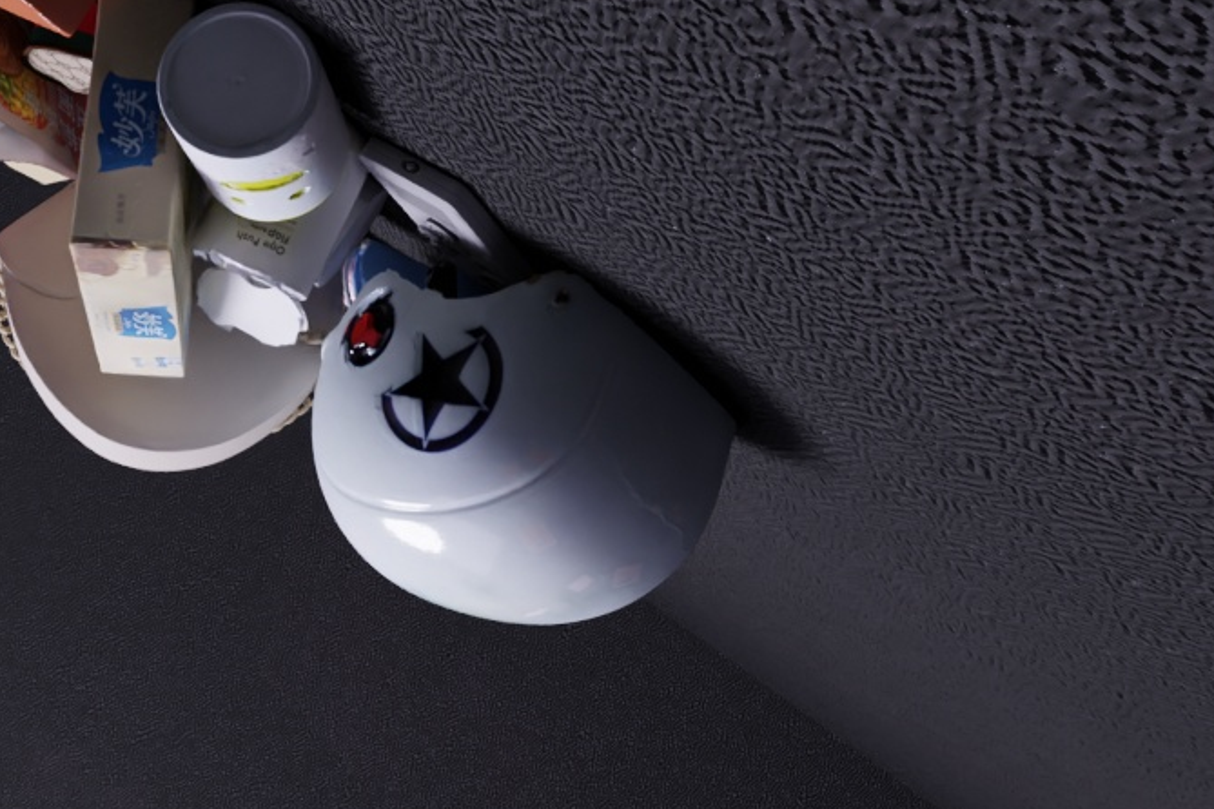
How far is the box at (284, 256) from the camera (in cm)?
97.3
